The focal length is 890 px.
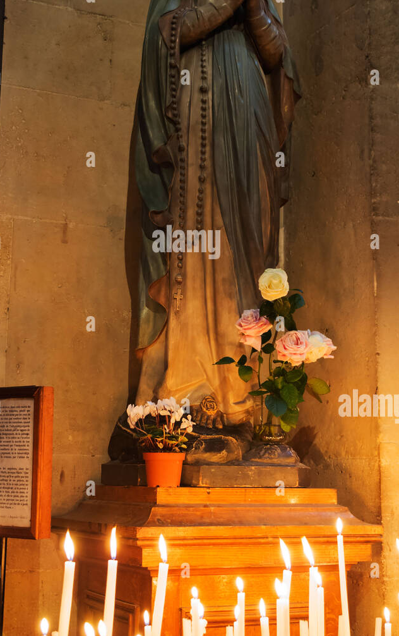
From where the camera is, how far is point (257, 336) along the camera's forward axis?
3360mm

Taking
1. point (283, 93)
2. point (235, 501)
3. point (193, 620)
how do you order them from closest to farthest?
1. point (193, 620)
2. point (235, 501)
3. point (283, 93)

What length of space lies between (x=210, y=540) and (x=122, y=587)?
1.30 ft

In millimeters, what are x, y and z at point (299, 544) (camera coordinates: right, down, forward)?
(349, 788, 3147)

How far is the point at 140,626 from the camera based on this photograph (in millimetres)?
2976

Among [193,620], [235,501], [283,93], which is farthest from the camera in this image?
[283,93]

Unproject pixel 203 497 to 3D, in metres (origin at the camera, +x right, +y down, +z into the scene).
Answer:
(0.01, 0.62, 3.14)

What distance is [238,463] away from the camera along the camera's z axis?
330 cm

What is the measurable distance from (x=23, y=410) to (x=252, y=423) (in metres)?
1.08

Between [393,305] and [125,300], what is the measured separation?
124 cm

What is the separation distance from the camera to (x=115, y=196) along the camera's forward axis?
4204 mm

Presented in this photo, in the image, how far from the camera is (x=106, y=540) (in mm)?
3193

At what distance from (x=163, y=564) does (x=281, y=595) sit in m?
0.24

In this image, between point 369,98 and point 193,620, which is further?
point 369,98

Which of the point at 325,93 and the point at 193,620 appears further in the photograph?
the point at 325,93

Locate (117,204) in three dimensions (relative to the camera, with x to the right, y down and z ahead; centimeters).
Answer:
(-39, -54, 421)

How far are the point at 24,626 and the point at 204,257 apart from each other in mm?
1693

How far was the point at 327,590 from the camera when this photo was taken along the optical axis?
10.6ft

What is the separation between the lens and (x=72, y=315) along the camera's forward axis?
13.2 feet

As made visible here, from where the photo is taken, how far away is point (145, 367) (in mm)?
3579

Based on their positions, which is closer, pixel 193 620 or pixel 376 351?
pixel 193 620

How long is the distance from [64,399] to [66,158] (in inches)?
44.1

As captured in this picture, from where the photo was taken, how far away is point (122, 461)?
3599 millimetres
